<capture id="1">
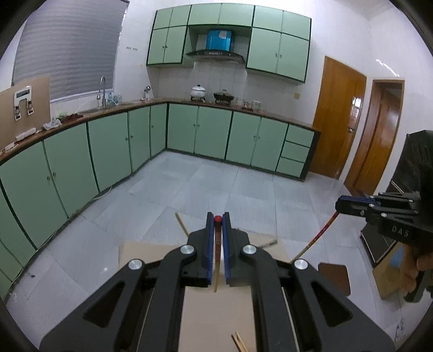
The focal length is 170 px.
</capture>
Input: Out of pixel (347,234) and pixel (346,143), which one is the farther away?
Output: Pixel (346,143).
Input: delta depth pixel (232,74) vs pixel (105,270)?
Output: About 1.50 m.
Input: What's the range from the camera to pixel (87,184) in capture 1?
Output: About 1.15 m.
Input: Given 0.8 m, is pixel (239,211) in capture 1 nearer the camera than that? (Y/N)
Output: N.
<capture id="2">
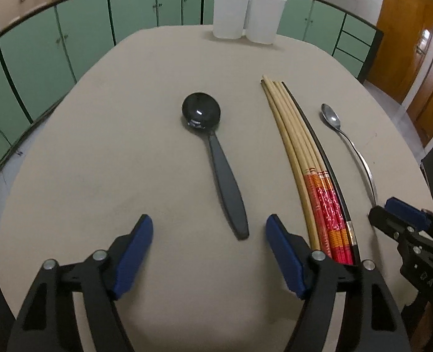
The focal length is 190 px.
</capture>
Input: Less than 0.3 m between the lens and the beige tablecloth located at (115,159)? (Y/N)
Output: Y.
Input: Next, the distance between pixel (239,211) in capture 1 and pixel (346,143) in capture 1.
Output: About 2.40 m.
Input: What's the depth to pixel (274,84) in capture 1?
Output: About 2.19 m.
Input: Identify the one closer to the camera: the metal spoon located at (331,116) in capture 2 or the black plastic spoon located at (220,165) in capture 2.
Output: The black plastic spoon.
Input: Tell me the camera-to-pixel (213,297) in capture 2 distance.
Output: About 0.10 m.
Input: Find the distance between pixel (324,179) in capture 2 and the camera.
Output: About 0.15 m.
